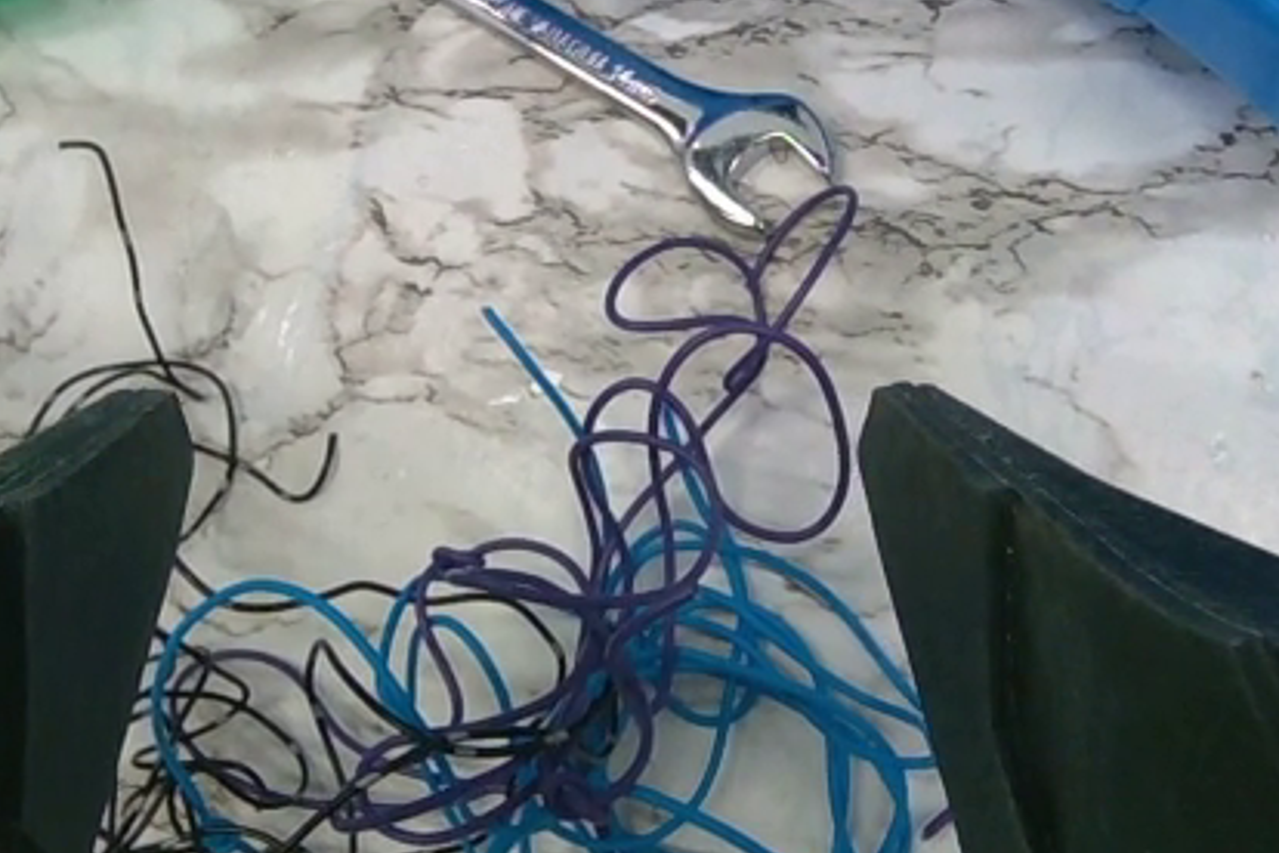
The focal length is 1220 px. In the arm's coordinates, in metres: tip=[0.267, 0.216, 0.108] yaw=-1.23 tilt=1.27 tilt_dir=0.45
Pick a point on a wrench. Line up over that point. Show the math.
Wrench: pixel (718, 128)
Where the gripper would land: (694, 529)
Gap right in the picture ≈ 0.009 m
Gap up in the picture ≈ 0.080 m
Picture right, in the arm's axes = (cos(yaw), sin(yaw)) = (cos(-1.23), sin(-1.23)) = (0.334, -0.942)
Picture up, in the arm's axes = (-sin(yaw), cos(yaw)) = (0.942, 0.334)
Move = gap right × picture right + gap up × picture up = 0.009 × (0.334, -0.942) + 0.080 × (0.942, 0.334) = (0.078, 0.018) m
New position = tip + move = (0.267, 0.216) + (0.078, 0.018) = (0.345, 0.234) m
Distance to move = √(0.078² + 0.018²) = 0.080 m
Lined up to begin with (within 0.02 m)? 0.080 ≥ 0.02, so no
